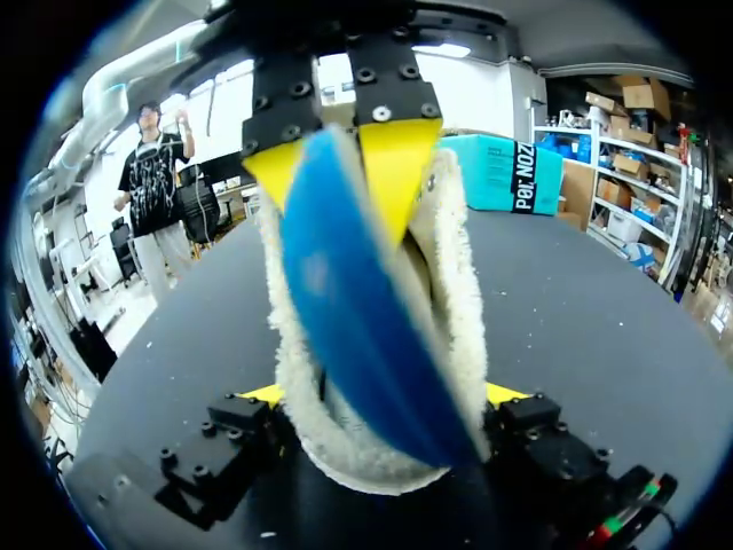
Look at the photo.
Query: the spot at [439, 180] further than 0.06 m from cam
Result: Yep
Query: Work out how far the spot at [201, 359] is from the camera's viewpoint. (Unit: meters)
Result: Approx. 0.128 m
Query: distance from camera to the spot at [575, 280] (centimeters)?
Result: Approx. 19.2 cm
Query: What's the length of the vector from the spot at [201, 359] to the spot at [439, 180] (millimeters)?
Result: Approx. 183 mm
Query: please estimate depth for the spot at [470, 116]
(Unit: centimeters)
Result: Approx. 261.5 cm
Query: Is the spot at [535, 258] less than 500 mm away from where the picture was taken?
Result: Yep
